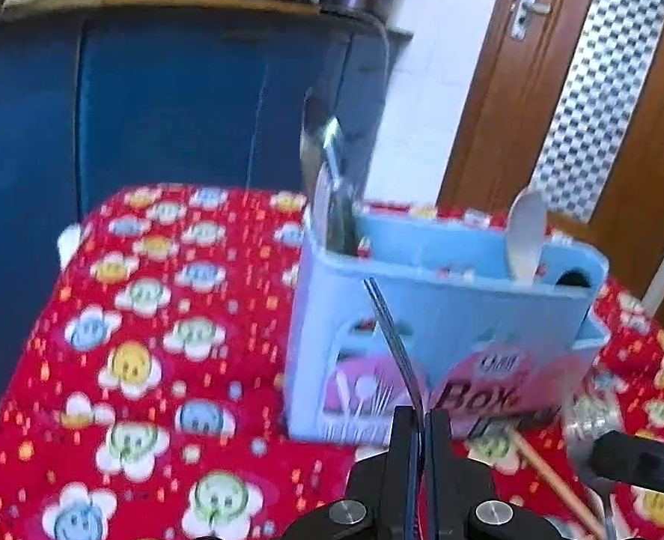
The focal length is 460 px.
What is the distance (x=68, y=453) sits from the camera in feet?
0.660

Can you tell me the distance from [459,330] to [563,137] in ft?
4.739

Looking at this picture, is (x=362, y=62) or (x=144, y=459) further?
(x=362, y=62)

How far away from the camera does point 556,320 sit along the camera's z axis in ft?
0.719

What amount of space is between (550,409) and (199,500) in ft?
0.726

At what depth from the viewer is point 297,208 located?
0.492 metres

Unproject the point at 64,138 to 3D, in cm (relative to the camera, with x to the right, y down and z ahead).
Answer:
(-40.1, -19.3, 58.1)

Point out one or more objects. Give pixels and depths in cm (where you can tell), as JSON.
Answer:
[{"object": "metal fork", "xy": [395, 346]}, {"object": "red smiley tablecloth", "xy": [152, 380], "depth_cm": 26.6}, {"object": "wooden door", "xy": [601, 65], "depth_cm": 121.6}, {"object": "light blue utensil box", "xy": [444, 346], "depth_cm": 21.5}, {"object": "white spoon", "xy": [524, 237], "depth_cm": 25.5}]

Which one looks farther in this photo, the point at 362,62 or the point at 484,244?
the point at 362,62

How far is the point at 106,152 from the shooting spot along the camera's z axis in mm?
667

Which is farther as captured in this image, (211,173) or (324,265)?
(211,173)

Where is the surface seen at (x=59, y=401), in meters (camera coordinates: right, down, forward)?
(-0.168, 0.073, 0.236)

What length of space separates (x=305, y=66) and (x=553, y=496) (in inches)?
42.71

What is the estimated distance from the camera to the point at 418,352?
0.707ft

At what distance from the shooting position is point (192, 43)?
0.723 meters

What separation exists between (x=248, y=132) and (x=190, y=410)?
2.762 feet

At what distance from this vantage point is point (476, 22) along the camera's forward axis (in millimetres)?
1363

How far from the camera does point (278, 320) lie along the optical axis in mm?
327
